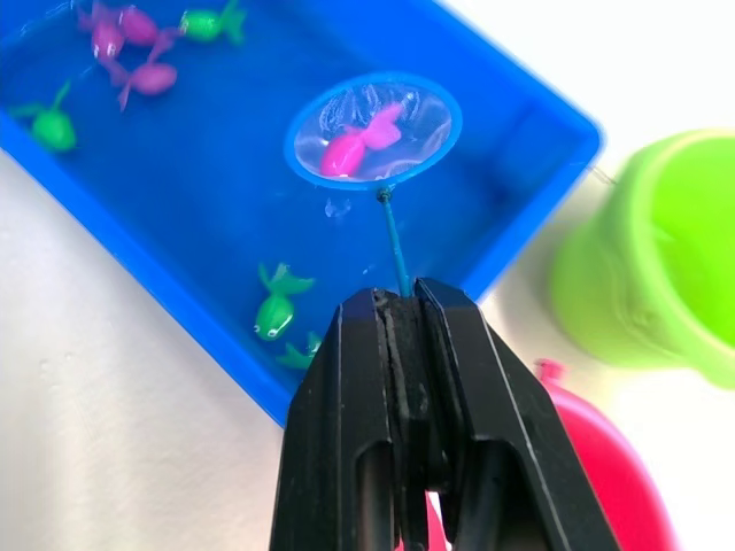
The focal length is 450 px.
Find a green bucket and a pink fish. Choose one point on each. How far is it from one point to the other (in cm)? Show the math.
Green bucket: pixel (641, 284), depth ≈ 17.9 cm
Pink fish: pixel (342, 157), depth ≈ 20.5 cm
Difference across the image ≈ 13.4 cm
Depth difference = 20.5 - 17.9 = 2.6 cm
Straight-line distance = √(difference across the image² + depth difference²) = √(13.4² + 2.6²) = 13.6 cm
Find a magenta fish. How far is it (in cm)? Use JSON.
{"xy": [141, 31], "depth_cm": 25.6}
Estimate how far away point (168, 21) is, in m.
0.268
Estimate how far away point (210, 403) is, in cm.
22.9
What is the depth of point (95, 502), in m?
0.213
